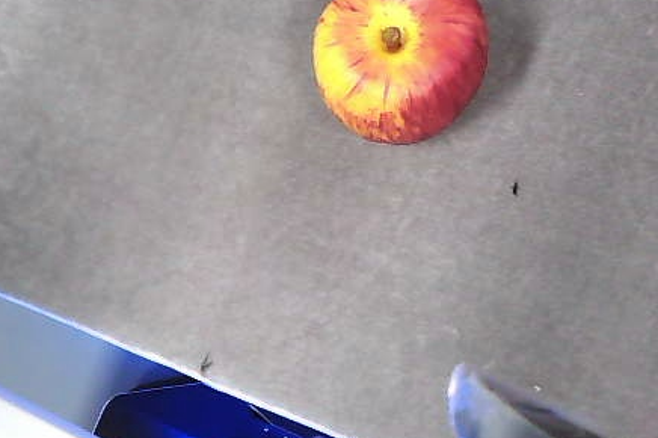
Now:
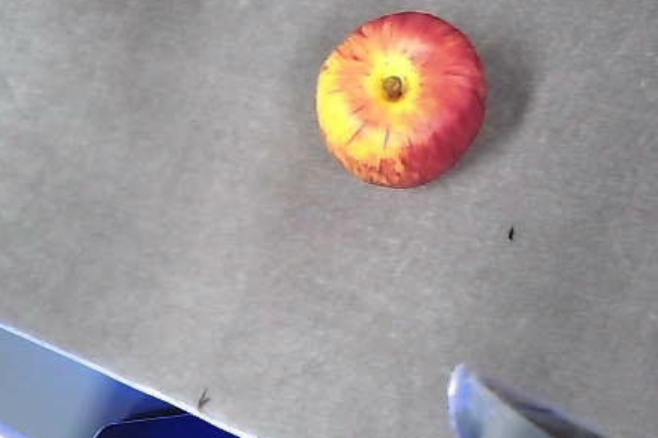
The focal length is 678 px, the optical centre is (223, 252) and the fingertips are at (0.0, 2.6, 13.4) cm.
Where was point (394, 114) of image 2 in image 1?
[393, 66]
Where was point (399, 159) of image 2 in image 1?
[399, 113]
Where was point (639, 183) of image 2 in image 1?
[646, 133]
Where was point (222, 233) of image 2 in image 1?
[221, 196]
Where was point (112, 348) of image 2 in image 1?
[112, 314]
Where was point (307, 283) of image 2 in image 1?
[307, 244]
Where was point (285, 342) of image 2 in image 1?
[287, 304]
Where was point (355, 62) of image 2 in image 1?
[353, 13]
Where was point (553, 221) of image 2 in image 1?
[558, 174]
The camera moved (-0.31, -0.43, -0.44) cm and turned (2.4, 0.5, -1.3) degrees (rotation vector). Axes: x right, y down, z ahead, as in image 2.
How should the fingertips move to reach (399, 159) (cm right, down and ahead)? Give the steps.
Match in image 1: (399, 113)
Lens distortion: small
Corrected for the turn = (399, 113) rotated by (-2.4, -0.5, 1.3) degrees = (394, 147)
Shift in y = 147 − 159 = -12 px
Pixels from centre = 147 − 252 = -105 px
Depth = (focal length × move down − pixels from centre × move ahead) ÷ shift = (678 × (-0.43) − (-105) × (-0.44)) ÷ (-12) = (-291.54 − 46.2) ÷ (-12) = -337.74 ÷ (-12) = 28.1 cm
Right of the camera = (x − centre x) × depth ÷ focal length = (399 − 223) × 28.1 ÷ 678 = 7.3 cm
Down from the camera = (y − centre y) × depth ÷ focal length = (159 − 252) × 28.1 ÷ 678 = -3.9 cm
Offset = (right, down, depth) − fingertips = (7.3, -3.9, 28.1) − (0.0, 2.6, 13.4) = (7.3, -6.5, 14.7) cm
If I closed now, would that point be between the fingertips? no
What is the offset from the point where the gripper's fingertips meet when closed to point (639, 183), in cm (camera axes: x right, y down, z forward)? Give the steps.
Match in image 1: (646, 133)
Lens distortion: small
Corrected for the turn = (646, 133) rotated by (-2.4, -0.5, 1.3) degrees = (638, 172)
Shift in y = 172 − 183 = -11 px
Pixels from centre = 172 − 252 = -80 px
Depth = (focal length × move down − pixels from centre × move ahead) ÷ shift = (678 × (-0.43) − (-80) × (-0.44)) ÷ (-11) = (-291.54 − 35.2) ÷ (-11) = -326.74 ÷ (-11) = 29.7 cm
Right of the camera ≈ 18.0 cm
Down from the camera ≈ -3.0 cm
Offset = (right, down, depth) − fingertips = (18.0, -3.0, 29.7) − (0.0, 2.6, 13.4) = (18.0, -5.6, 16.3) cm
If I closed now, would that point be between the fingertips? no
